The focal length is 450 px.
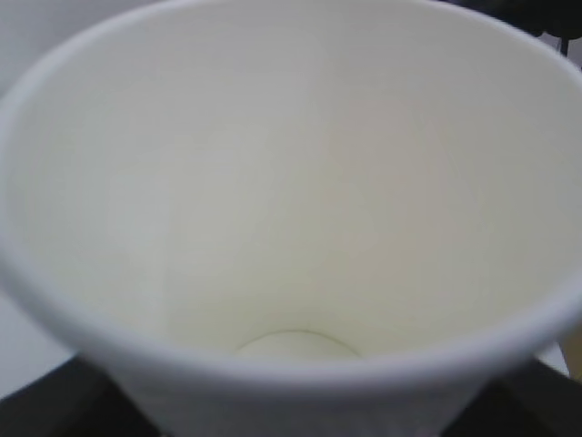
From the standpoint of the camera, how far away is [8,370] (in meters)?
0.24
